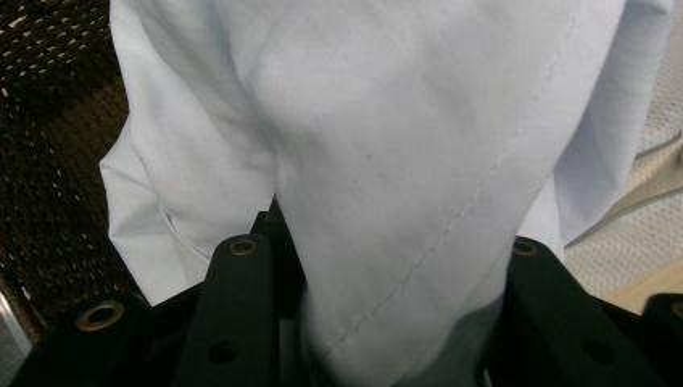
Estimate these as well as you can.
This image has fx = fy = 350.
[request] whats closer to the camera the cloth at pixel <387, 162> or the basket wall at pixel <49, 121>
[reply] The cloth sits closer.
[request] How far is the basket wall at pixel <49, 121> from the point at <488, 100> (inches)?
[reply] Roughly 16.0 inches.
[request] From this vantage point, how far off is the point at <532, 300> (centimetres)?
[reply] The camera is 6.0 centimetres from the point at <532, 300>.
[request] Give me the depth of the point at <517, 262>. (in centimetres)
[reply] It's about 7.1 centimetres away.
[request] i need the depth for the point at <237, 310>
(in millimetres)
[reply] 58 millimetres from the camera.
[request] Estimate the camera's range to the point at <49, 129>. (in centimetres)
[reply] Somewhere near 32.6 centimetres.
